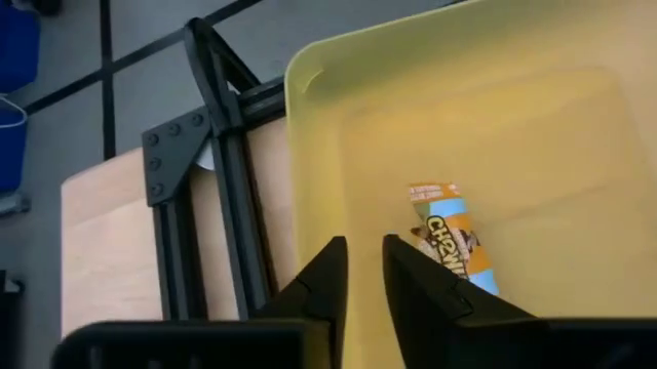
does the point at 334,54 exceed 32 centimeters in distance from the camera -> no
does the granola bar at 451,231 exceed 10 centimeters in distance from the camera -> yes
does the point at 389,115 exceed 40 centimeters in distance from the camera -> no
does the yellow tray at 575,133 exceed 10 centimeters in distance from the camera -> yes
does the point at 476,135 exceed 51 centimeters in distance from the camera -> no
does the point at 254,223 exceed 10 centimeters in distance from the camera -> yes
